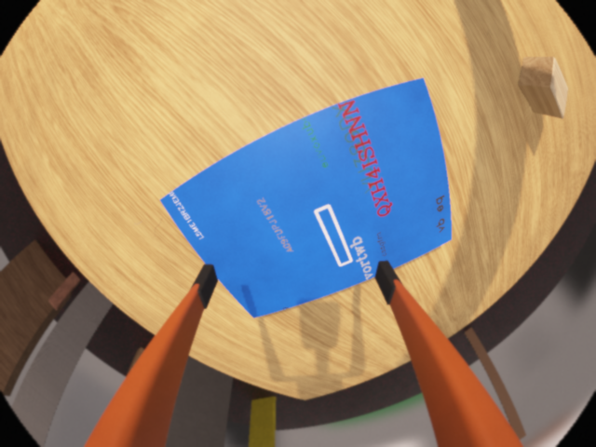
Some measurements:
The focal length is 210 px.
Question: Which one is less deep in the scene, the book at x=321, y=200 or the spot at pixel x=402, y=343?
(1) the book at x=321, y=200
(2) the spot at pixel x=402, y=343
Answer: 1

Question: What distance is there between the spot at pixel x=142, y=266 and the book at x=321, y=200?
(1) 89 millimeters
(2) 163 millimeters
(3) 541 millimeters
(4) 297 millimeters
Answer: 2

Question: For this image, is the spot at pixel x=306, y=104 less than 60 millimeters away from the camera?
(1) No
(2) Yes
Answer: 1

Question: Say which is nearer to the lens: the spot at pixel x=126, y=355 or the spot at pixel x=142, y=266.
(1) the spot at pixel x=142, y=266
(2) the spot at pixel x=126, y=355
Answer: 1

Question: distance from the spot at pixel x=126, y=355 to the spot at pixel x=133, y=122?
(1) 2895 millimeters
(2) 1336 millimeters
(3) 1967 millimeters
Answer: 1

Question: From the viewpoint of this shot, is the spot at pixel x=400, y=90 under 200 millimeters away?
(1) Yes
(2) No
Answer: 1

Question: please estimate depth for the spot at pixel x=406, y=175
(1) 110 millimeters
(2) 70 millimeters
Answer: 1

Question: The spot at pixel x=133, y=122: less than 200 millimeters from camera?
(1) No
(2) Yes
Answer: 2

